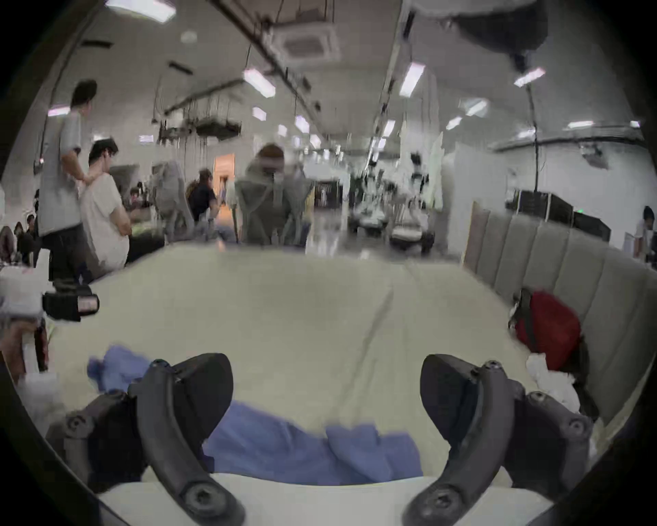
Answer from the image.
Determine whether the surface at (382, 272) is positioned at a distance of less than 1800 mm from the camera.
yes
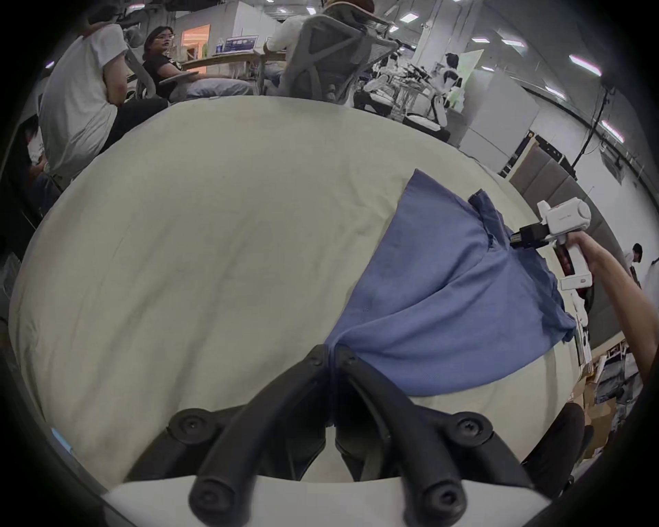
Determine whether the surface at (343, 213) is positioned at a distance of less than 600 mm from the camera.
yes
